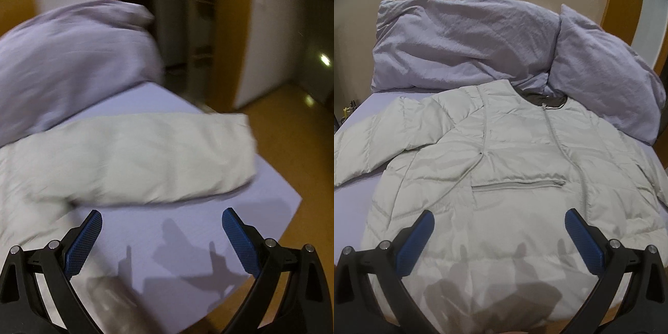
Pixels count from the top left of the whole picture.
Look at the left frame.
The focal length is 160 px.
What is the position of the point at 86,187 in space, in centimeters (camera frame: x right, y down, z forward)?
(-12.5, 3.3, 22.3)

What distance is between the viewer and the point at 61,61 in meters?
0.288

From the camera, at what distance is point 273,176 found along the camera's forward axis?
24.1 cm

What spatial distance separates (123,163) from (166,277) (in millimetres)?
182

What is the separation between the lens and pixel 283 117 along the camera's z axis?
1551 mm

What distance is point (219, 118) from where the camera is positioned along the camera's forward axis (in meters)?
0.307

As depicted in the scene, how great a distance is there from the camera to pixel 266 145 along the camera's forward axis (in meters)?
1.291

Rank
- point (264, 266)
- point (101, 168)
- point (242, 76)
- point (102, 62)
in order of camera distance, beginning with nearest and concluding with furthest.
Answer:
point (264, 266), point (101, 168), point (102, 62), point (242, 76)

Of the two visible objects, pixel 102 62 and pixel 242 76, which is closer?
pixel 102 62

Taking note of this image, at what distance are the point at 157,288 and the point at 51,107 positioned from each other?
456 millimetres

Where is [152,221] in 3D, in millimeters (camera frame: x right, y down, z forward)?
(-20, 76, 213)

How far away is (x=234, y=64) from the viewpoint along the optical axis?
0.988m

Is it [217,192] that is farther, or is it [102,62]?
[102,62]

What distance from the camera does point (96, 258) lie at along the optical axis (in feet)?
0.593

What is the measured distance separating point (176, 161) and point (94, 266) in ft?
0.663

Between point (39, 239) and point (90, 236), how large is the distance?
16.9 centimetres

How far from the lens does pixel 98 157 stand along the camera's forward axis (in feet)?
0.836
